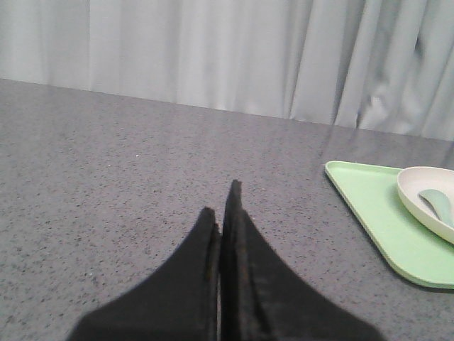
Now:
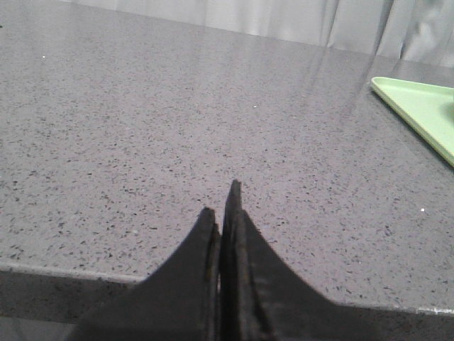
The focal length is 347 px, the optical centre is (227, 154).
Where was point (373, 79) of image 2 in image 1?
[326, 164]
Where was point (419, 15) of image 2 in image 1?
[370, 89]
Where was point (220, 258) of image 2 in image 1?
on the gripper
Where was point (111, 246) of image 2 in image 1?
out of view
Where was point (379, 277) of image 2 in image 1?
out of view
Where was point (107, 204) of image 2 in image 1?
out of view
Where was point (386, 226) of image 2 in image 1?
out of view
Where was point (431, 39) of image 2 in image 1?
[383, 110]
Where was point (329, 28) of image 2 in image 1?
[290, 103]
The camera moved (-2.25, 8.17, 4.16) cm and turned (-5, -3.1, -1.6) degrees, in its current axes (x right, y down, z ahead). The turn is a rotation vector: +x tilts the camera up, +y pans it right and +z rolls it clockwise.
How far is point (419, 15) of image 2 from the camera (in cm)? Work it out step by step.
Same point in image 1: (370, 89)
Lens distortion: small
With the camera's turn undone = (370, 89) rotated by (5, 3.1, 1.6) degrees = (398, 60)
Shift in y = 60 - 15 = 45 px
Pixels from centre = 60 - 154 = -94 px
Depth = (focal length * move down - pixels from centre * move ahead) / shift = (347 * 8.17 - (-94) * 4.16) / 45 = (2834.99 - (-391.04)) / 45 = 3226.03 / 45 = 71.7 cm
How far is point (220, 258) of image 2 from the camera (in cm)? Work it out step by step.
Same point in image 1: it moves with the camera, so can't triangulate
Depth ~ 10.5 cm
